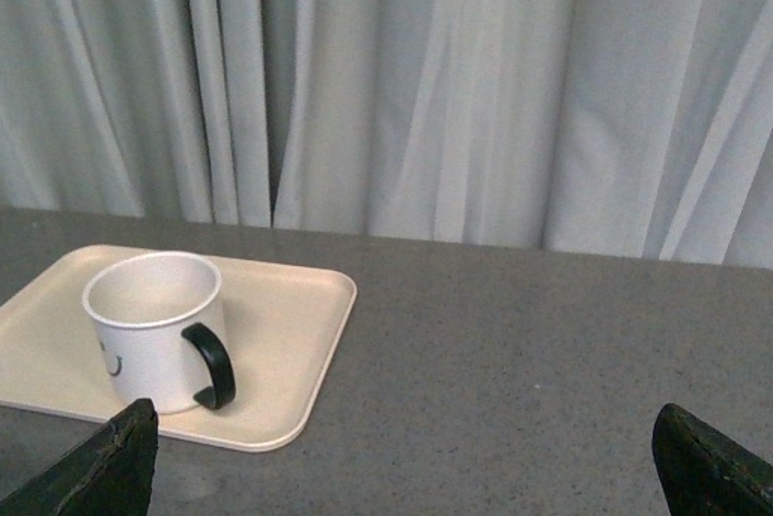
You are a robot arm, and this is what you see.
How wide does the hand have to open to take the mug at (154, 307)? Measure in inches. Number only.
3.2

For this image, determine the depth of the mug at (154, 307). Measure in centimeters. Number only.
46.1

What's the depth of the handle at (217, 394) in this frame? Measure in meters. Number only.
0.398

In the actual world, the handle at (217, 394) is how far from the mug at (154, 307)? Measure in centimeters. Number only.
10.5

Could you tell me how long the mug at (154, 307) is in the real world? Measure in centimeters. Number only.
11.9

